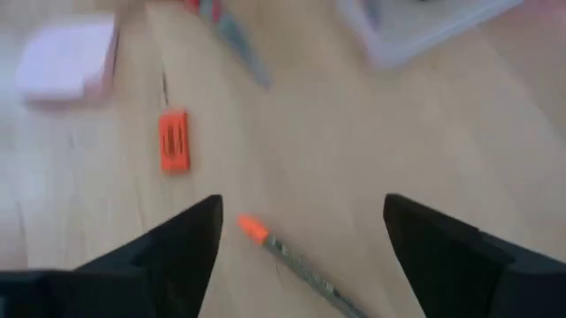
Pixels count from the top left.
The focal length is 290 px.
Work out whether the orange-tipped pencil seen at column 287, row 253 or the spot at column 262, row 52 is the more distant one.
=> Ranking the orange-tipped pencil seen at column 287, row 253 and the spot at column 262, row 52 by depth, the farther comes out as the spot at column 262, row 52.
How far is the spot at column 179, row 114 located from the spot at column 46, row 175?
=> The real-world distance between the spot at column 179, row 114 and the spot at column 46, row 175 is approximately 12 cm.
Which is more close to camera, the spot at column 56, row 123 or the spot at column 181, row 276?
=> Of the spot at column 56, row 123 and the spot at column 181, row 276, nearest the camera position is the spot at column 181, row 276.
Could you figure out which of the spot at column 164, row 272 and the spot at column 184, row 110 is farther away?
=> Of the spot at column 164, row 272 and the spot at column 184, row 110, the one sitting further away is the spot at column 184, row 110.
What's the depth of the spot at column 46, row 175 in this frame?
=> From the lens, the spot at column 46, row 175 is about 23 cm away.
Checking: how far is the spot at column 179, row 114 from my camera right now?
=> From the viewpoint of this photo, the spot at column 179, row 114 is 23 cm away.
